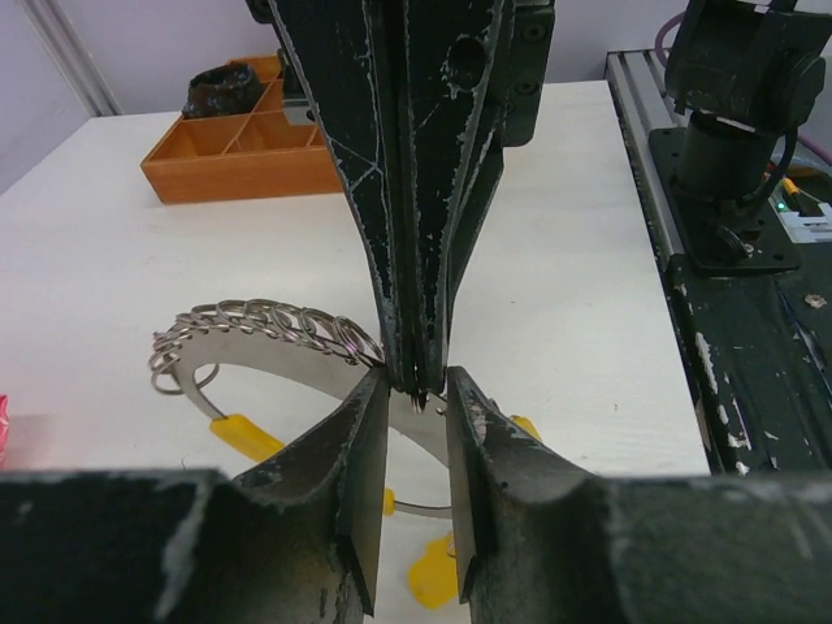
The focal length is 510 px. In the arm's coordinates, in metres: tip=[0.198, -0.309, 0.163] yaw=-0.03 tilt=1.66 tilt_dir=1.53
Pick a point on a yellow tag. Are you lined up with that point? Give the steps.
Yellow tag: at (432, 577)
Going straight down, the gripper lands at: (415, 376)
Gap right in the image ≈ -0.020 m (measured parallel to the ground, though from here the point appears right of the landing spot)
Gap up in the image ≈ -0.011 m
Image right, in the arm's axes = (cos(yaw), sin(yaw)) = (cos(-0.03), sin(-0.03)) = (1.000, -0.030)
Image up, in the arm's axes = (-sin(yaw), cos(yaw)) = (0.030, 1.000)
Move = gap right × image right + gap up × image up = -0.020 × (1.000, -0.030) + (-0.011) × (0.030, 1.000) = (-0.020, -0.010) m
Goal = tip + move = (0.198, -0.309) + (-0.020, -0.010) = (0.178, -0.319) m
Length of the move = √((-0.020)² + (-0.010)²) = 0.022 m
Lined up (within 0.02 m)? 0.022 ≥ 0.02, so no
